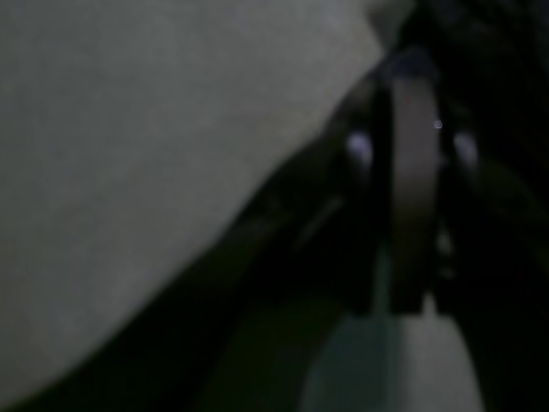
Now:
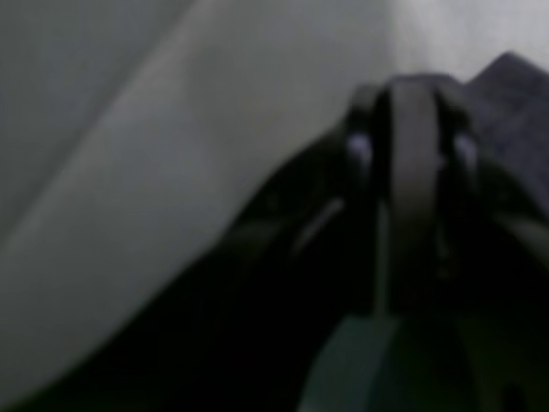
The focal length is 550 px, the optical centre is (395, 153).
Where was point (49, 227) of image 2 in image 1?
out of view
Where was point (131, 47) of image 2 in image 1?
out of view
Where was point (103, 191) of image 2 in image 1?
out of view
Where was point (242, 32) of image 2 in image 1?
out of view
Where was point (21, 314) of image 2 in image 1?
out of view
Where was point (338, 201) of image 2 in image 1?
on the gripper
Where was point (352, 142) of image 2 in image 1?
on the gripper
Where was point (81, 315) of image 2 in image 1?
out of view
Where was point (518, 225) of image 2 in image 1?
on the gripper
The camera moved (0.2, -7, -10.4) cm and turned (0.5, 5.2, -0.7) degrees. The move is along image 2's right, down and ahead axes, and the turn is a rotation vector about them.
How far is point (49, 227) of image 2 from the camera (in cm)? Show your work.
Match in image 1: out of view, so can't triangulate
Depth ≈ 21.7 cm
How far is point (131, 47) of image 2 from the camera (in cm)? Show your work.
Match in image 1: out of view, so can't triangulate
Depth ≈ 23.0 cm
